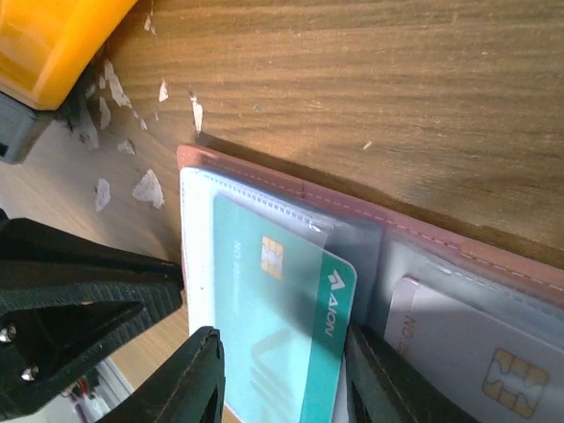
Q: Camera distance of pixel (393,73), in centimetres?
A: About 8.0 centimetres.
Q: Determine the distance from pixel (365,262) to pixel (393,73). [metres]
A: About 0.041 metres.
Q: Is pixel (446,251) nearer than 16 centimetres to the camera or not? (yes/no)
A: Yes.
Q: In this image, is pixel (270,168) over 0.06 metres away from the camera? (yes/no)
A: Yes.
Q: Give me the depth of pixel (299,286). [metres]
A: About 0.097 metres.
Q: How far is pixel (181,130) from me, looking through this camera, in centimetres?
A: About 14.6 centimetres.
